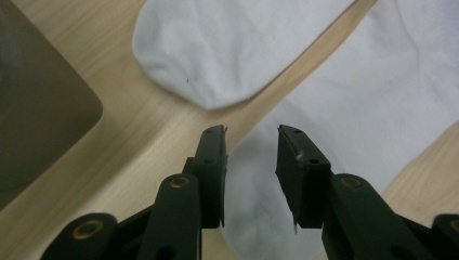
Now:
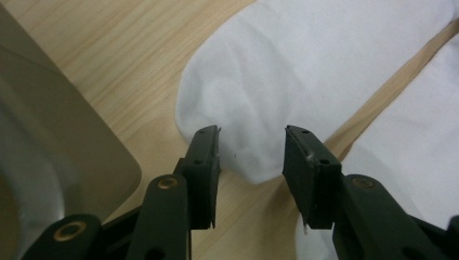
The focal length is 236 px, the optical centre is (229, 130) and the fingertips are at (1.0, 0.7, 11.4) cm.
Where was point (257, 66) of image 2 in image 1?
[211, 7]
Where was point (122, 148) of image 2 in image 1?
[85, 85]
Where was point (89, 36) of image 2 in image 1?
out of view
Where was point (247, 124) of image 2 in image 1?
[202, 60]
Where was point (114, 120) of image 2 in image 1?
[77, 59]
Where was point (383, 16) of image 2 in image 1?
out of view
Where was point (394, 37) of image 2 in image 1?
out of view
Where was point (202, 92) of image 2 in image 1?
[161, 31]
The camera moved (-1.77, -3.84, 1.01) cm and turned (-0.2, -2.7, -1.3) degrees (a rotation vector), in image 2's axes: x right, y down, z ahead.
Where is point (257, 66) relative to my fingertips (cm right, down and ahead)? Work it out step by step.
Same point in image 1: (211, 7)
Lens distortion: small
With the camera's turn undone = (211, 7) rotated by (0.2, 2.7, 1.3) degrees = (225, 6)
Shift in y = 6 − 66 = -60 px
Pixels from centre = 6 − 130 = -124 px
Depth = (focal length × move down − pixels from centre × move ahead) / shift = (236 × (-3.84) − (-124) × 1.01) / (-60) = (-906.24 − (-125.24)) / (-60) = -781 / (-60) = 13.0 cm
Right of the camera = (x − centre x) × depth / focal length = (257 − 229) × 13.0 / 236 = 1.5 cm
Down from the camera = (y − centre y) × depth / focal length = (66 − 130) × 13.0 / 236 = -3.5 cm
From the fingertips = (right, down, depth) − fingertips = (1.5, -3.5, 13.0) − (1.0, 0.7, 11.4) = (0.5, -4.2, 1.6) cm
Is that point where the fingertips would close? no
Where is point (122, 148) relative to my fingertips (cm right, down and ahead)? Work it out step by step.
Same point in image 1: (85, 85)
Lens distortion: small
With the camera's turn undone = (85, 85) rotated by (0.2, 2.7, 1.3) degrees = (101, 82)
Shift in y = 82 − 148 = -66 px
Pixels from centre = 82 − 130 = -48 px
Depth = (focal length × move down − pixels from centre × move ahead) / shift = (236 × (-3.84) − (-48) × 1.01) / (-66) = (-906.24 − (-48.48)) / (-66) = -857.76 / (-66) = 13.0 cm
Right of the camera = (x − centre x) × depth / focal length = (122 − 229) × 13.0 / 236 = -5.9 cm
Down from the camera = (y − centre y) × depth / focal length = (148 − 130) × 13.0 / 236 = 1.0 cm
From the fingertips = (right, down, depth) − fingertips = (-5.9, 1.0, 13.0) − (1.0, 0.7, 11.4) = (-6.9, 0.3, 1.6) cm
Is that point where the fingertips would close? no
